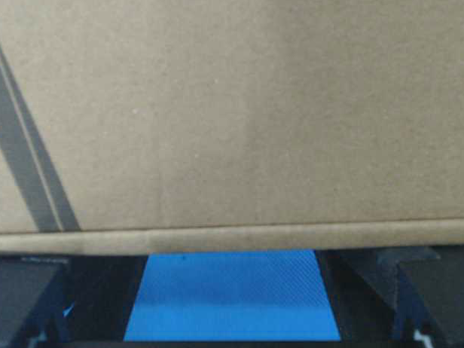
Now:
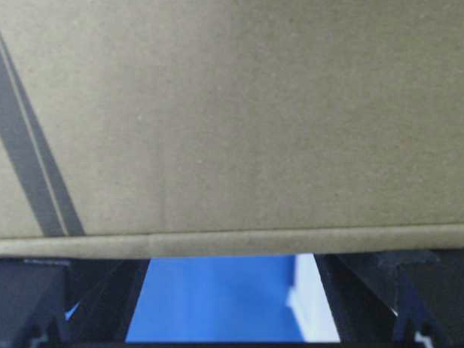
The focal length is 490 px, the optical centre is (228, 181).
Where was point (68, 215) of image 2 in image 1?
moved
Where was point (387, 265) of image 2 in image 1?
on the gripper
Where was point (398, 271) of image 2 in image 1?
on the gripper
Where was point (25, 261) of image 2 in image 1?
moved
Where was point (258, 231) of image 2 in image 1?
moved
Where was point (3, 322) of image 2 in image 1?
on the gripper
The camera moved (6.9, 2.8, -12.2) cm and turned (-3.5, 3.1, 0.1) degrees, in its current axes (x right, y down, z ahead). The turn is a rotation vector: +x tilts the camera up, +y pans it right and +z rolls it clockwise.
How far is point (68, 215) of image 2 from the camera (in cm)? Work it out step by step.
Same point in image 1: it moved, so can't triangulate
Depth ≈ 9.2 cm
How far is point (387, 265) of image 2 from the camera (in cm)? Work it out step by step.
Same point in image 1: it moves with the camera, so can't triangulate
Depth ≈ 9.2 cm
